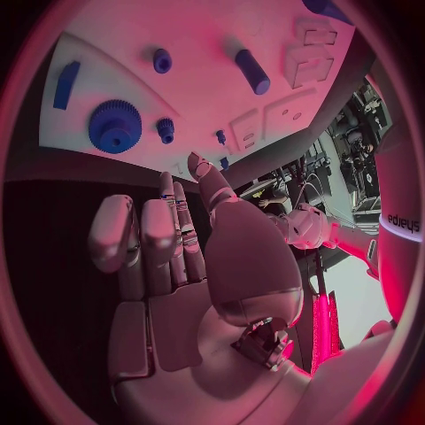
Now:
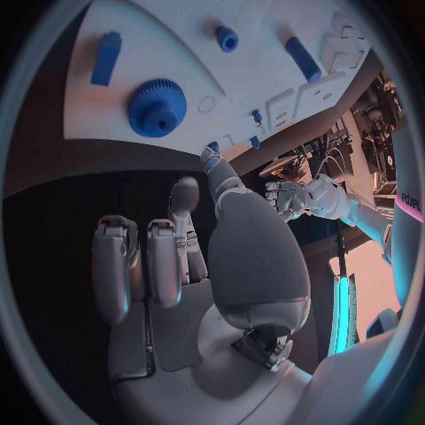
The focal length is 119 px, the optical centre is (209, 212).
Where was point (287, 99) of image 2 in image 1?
[251, 119]
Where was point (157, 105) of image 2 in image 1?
[111, 124]
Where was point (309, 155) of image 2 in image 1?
[288, 178]
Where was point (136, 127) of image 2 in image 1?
[95, 143]
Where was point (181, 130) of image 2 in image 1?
[143, 148]
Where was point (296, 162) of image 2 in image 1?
[275, 185]
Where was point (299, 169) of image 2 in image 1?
[278, 191]
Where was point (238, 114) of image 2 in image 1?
[200, 134]
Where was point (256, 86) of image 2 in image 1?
[214, 105]
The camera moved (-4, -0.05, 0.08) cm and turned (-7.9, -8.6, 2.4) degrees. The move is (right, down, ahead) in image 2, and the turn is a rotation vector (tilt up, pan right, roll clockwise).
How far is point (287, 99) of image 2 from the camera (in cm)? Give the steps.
Match in image 1: (251, 119)
Lens distortion: too large to triangulate
Estimated depth ≈ 13.9 cm
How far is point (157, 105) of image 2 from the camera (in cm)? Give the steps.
Match in image 1: (111, 124)
Lens distortion: too large to triangulate
Estimated depth ≈ 8.3 cm
